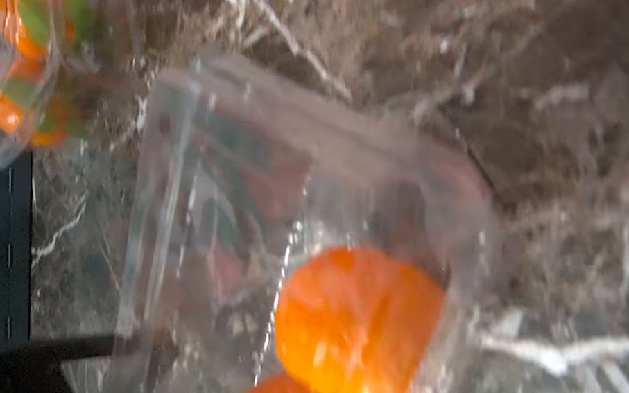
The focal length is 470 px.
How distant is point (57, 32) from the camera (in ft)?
0.92

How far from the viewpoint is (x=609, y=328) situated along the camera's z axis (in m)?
0.12

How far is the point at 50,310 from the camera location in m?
0.49

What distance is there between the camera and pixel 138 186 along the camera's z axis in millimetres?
346

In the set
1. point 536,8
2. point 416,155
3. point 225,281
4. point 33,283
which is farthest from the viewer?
point 33,283

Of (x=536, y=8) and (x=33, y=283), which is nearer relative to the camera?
(x=536, y=8)

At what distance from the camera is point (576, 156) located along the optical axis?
5.22 inches

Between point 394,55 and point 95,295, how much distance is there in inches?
13.07

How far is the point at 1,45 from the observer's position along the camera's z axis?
1.111 feet

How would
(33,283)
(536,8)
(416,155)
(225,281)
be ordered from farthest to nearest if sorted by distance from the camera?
(33,283)
(225,281)
(416,155)
(536,8)

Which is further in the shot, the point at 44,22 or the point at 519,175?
the point at 44,22

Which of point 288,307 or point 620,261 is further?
point 288,307

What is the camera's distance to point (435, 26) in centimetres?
17.0

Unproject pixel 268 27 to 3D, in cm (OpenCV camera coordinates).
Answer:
(-2.1, -7.7, 24.0)

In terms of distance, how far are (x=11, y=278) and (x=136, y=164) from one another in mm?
285

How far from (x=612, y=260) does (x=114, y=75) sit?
0.35 meters

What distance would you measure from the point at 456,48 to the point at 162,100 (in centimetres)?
21.4

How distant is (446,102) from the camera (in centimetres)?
16.5

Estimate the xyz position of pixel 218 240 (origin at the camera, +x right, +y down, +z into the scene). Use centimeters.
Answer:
(-5.3, 2.5, 27.0)

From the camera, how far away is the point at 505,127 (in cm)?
14.9

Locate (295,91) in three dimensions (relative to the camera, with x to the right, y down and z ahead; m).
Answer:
(-0.008, -0.045, 0.224)

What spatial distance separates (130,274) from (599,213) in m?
0.32

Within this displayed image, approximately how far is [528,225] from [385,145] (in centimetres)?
6.4
